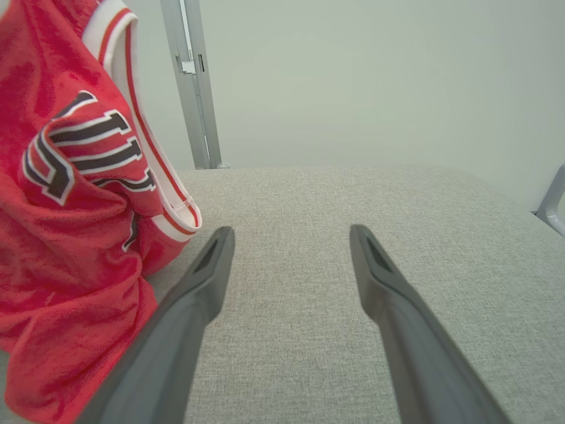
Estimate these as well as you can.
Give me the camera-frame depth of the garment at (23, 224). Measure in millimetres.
About 132 millimetres from the camera.
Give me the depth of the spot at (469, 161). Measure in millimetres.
Maybe 771 millimetres.
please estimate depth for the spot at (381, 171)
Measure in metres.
About 0.445 metres.
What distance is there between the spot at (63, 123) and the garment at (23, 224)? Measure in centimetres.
Estimated: 5.1 centimetres.
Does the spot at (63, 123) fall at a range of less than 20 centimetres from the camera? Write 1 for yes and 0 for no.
1
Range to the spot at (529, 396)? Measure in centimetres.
Depth: 17.2 centimetres.
